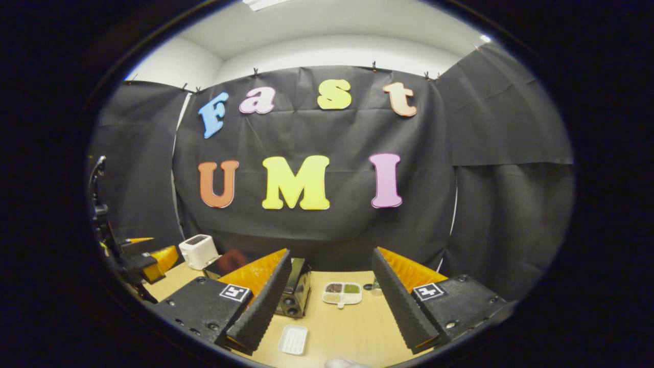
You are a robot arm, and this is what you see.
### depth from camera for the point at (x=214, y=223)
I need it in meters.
0.786

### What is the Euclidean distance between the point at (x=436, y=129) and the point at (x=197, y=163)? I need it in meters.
1.426

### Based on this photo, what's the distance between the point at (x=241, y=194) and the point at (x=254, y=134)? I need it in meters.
0.374

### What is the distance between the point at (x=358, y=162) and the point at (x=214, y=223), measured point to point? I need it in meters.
0.906

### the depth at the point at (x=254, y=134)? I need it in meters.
0.784

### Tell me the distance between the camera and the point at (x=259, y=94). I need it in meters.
0.778

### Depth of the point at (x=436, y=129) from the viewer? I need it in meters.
0.712

